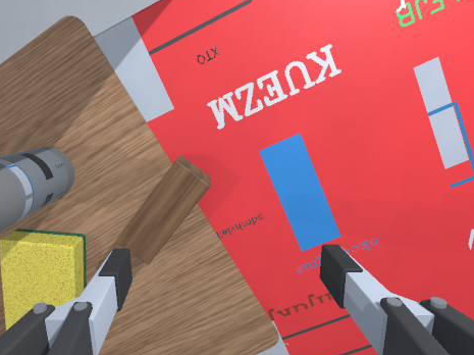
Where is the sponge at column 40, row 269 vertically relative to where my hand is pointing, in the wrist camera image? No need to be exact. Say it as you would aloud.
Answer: seventy-one millimetres down
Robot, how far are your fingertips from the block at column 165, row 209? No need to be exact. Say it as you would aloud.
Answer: one hundred sixteen millimetres
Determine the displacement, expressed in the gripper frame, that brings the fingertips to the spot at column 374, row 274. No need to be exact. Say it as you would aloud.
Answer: one hundred fifty-eight millimetres to the right; eighty-three millimetres down; one hundred thirty-eight millimetres forward
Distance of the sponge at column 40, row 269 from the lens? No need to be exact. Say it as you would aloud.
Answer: three hundred millimetres
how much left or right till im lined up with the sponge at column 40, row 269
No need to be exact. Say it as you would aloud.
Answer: one hundred sixty-two millimetres to the left
